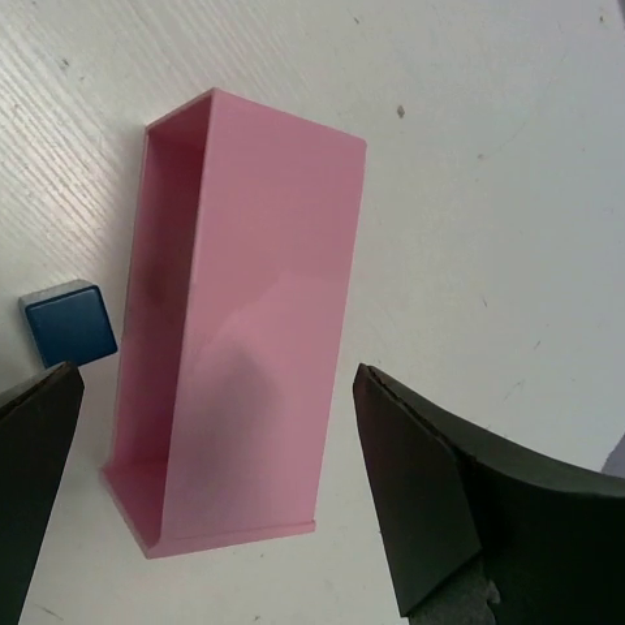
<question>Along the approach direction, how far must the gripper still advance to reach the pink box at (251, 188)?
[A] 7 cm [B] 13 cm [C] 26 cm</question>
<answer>[A] 7 cm</answer>
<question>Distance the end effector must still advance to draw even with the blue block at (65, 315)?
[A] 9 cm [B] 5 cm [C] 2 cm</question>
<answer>[B] 5 cm</answer>
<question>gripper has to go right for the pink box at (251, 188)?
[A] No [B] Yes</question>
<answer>[B] Yes</answer>
